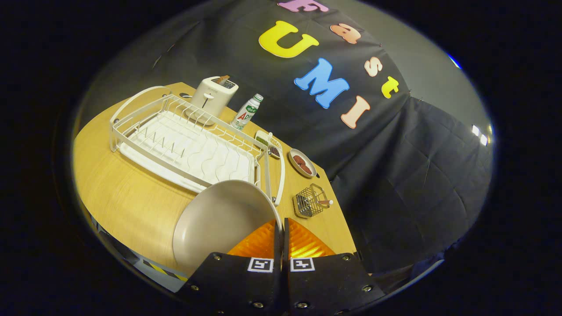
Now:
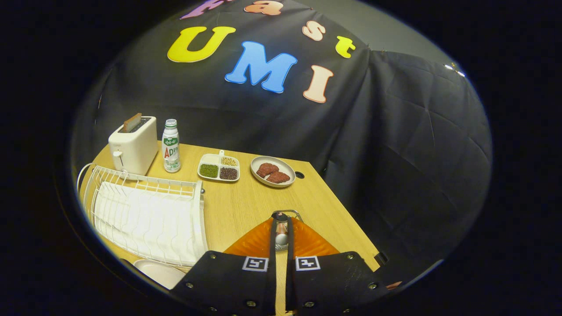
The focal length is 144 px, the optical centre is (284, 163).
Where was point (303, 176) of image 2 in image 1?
[319, 177]
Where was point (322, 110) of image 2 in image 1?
[348, 134]
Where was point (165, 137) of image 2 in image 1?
[249, 104]
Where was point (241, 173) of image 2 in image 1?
[282, 155]
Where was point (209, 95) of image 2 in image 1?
[276, 89]
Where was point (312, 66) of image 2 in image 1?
[357, 96]
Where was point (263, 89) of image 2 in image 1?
[315, 100]
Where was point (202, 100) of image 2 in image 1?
[268, 90]
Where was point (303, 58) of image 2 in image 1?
[354, 87]
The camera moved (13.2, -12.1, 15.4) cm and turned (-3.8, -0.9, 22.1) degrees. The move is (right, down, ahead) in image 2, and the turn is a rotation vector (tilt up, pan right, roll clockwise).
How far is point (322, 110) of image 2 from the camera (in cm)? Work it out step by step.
Match in image 1: (348, 134)
Lens distortion: too large to triangulate
Depth ≈ 84.6 cm
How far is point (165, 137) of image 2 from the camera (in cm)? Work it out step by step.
Match in image 1: (249, 104)
Lens distortion: too large to triangulate
Depth ≈ 30.1 cm
